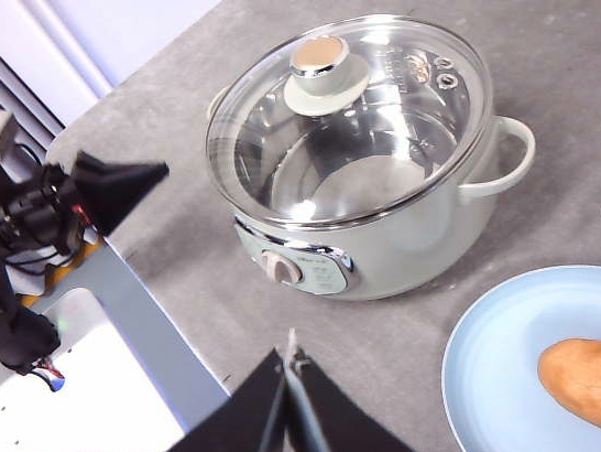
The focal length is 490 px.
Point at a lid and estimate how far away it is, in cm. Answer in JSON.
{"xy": [383, 143], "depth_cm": 51.8}
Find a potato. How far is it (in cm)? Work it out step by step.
Position in the image: (586, 374)
Edge pixels: (585, 340), (585, 419)
Apparent size = 419 − 340 = 79 px
Actual size ≈ 5.3 cm
Depth = focal length × actual size / apparent size = 490 × 5.3 / 79 = 32.9 cm
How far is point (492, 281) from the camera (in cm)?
43.9
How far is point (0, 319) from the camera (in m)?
0.456
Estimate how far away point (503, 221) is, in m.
0.465
